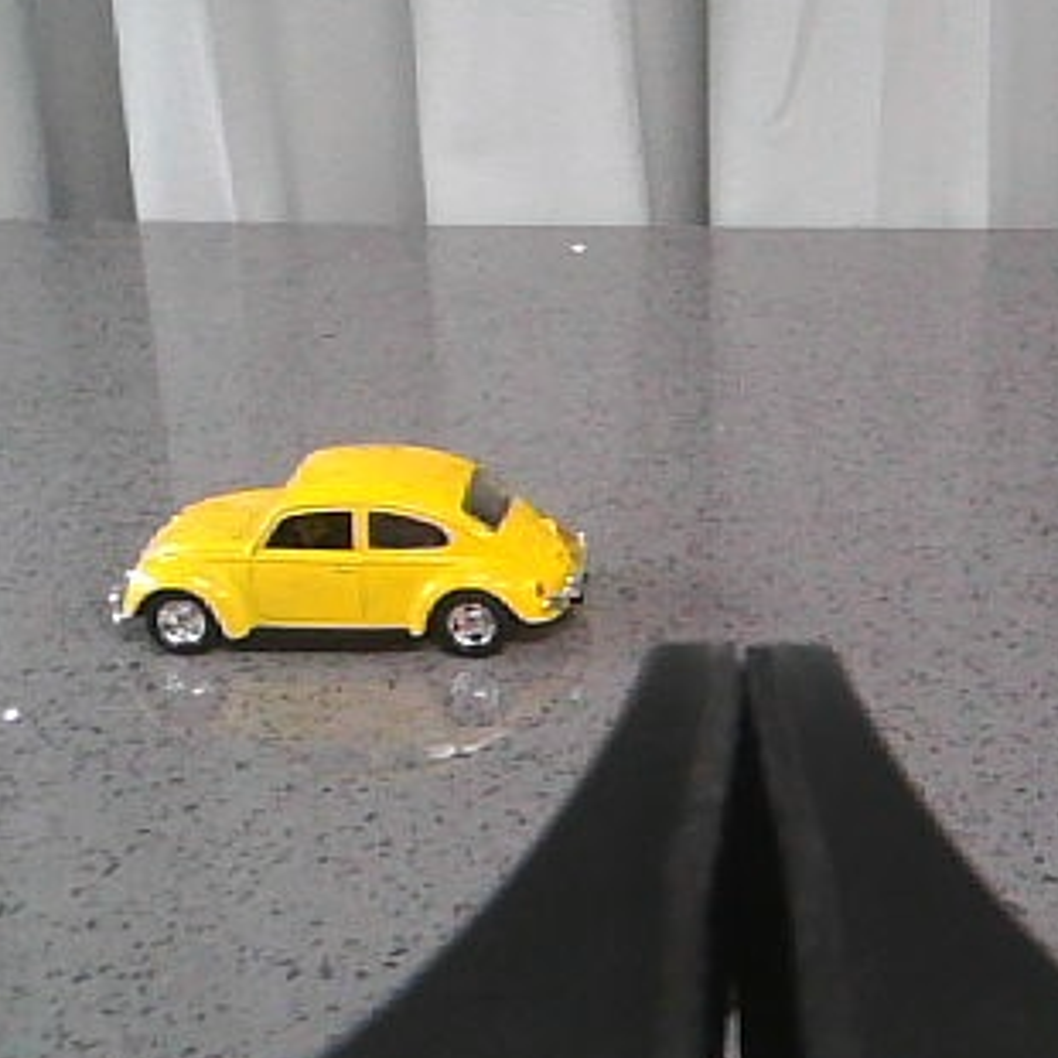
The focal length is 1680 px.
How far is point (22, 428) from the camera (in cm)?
53.2
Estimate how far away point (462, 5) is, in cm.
73.4
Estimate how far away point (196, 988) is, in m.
0.29
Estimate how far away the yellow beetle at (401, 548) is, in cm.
39.7
